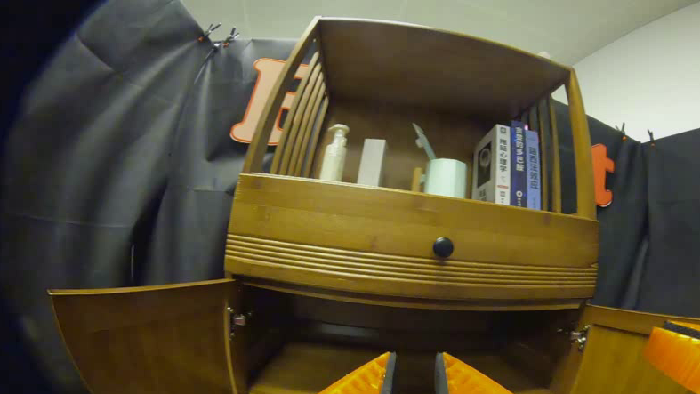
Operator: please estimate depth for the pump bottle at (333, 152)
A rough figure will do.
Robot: 0.62 m.
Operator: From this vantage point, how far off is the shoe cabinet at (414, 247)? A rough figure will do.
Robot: 0.33 m or so.
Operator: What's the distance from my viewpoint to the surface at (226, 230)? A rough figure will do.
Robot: The camera is 0.72 m from the surface at (226, 230).
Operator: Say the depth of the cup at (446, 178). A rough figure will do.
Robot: Estimated at 0.49 m.
